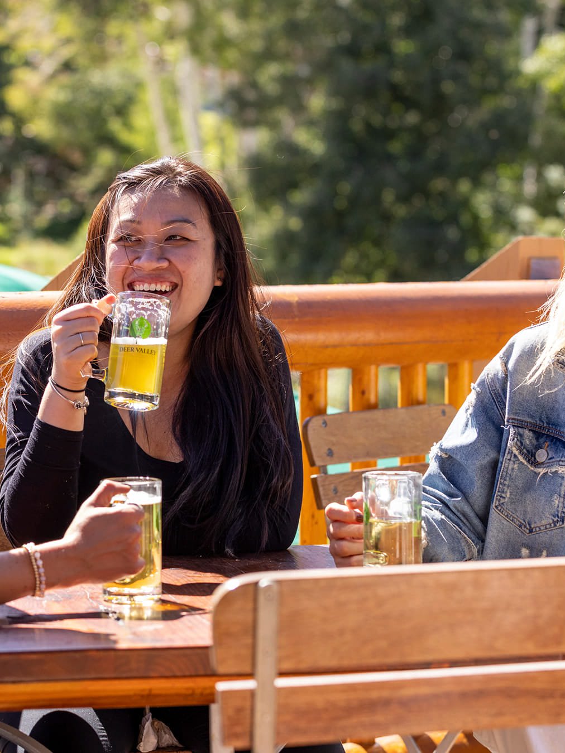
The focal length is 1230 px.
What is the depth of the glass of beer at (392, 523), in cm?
213.3
